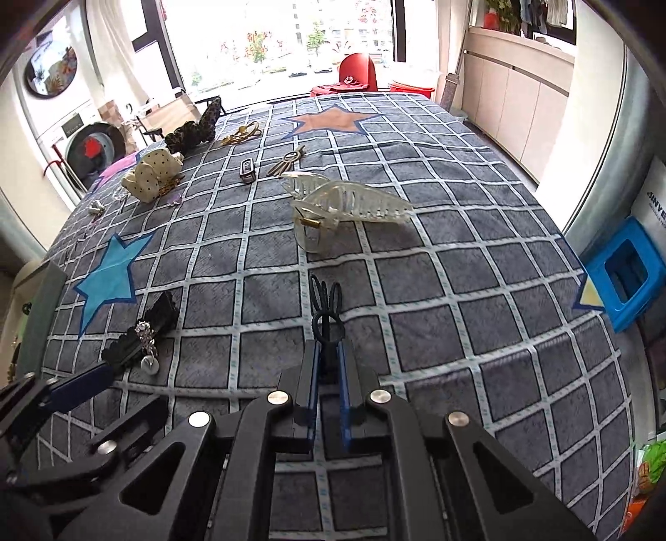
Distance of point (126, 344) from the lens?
about 13.6 centimetres
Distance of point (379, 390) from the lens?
about 8.4 centimetres
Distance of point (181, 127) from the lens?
about 28.0 centimetres
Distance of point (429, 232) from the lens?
about 16.9 centimetres
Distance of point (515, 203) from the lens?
about 18.3 centimetres
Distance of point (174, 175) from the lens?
about 26.0 centimetres
